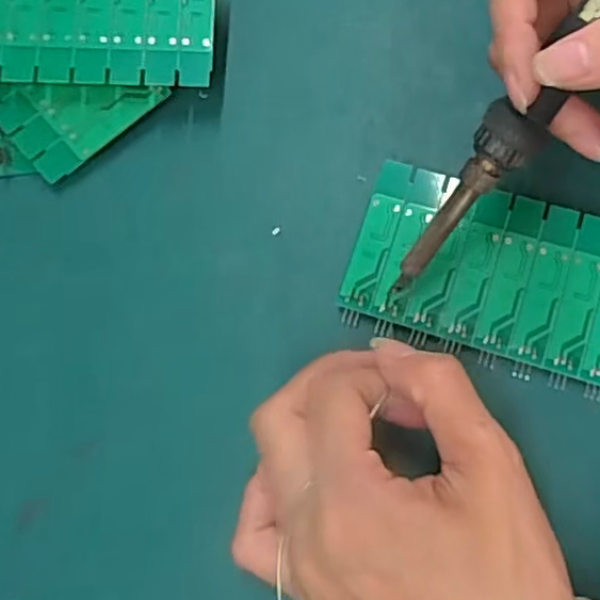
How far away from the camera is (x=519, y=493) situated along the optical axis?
0.20 m

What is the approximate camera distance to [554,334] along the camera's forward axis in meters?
0.26

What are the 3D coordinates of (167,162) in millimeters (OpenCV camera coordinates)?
(-55, -61, 314)

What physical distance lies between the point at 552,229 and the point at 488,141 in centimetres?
5.8

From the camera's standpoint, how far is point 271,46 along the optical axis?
1.047 feet

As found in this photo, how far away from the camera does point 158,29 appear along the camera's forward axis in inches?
11.89

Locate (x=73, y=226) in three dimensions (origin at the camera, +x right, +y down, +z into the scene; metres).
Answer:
(-0.092, -0.033, 0.315)

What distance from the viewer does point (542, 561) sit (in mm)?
200

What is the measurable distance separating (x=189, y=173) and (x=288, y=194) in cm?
4.5

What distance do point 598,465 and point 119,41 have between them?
0.839 ft

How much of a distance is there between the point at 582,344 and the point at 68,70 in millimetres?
235

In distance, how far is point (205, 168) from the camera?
1.021 ft

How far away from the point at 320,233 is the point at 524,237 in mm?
84

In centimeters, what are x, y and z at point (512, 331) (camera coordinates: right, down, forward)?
(8.2, 1.2, 26.4)

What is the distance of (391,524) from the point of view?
198 mm

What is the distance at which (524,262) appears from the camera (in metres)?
0.27

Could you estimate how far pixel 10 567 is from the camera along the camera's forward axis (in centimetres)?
29.0
